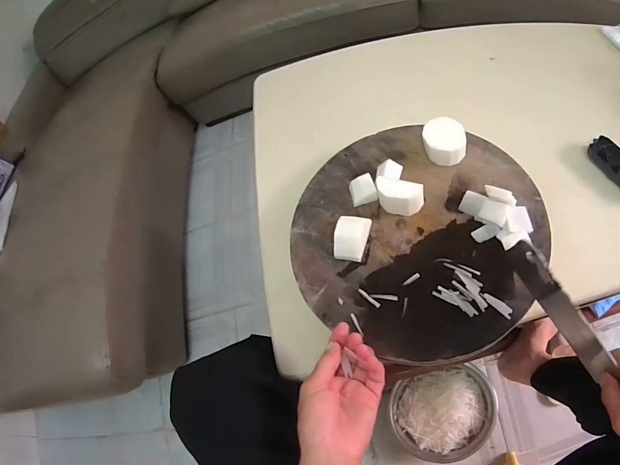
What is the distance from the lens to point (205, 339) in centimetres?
99.1

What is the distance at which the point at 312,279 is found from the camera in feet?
1.380

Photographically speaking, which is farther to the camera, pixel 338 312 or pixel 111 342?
pixel 111 342

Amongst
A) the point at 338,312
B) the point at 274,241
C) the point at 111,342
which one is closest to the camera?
the point at 338,312

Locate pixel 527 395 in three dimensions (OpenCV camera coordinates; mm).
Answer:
(507, 382, 694)

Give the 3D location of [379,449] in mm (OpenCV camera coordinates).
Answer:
(141, 496, 729)

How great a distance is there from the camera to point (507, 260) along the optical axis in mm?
360

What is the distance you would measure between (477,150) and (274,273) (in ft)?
1.022

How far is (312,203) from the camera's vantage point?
0.467 m

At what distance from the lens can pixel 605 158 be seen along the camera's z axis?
39.3 cm

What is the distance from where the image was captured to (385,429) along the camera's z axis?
72.0cm

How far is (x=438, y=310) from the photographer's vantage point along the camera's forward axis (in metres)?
0.359

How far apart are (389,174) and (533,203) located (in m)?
0.178

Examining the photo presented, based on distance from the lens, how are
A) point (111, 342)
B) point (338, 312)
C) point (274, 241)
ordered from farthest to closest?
point (111, 342)
point (274, 241)
point (338, 312)

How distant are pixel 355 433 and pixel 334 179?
0.307m

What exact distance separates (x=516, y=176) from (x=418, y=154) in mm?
128

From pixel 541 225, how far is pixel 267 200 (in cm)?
37.9

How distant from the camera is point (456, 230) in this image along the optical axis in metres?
0.395

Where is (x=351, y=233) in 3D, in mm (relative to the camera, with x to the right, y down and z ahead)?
(46, 1, 408)

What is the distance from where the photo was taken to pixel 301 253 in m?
0.440

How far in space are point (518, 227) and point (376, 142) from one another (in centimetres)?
22.0

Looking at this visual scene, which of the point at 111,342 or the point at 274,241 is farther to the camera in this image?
the point at 111,342

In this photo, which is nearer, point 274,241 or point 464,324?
point 464,324
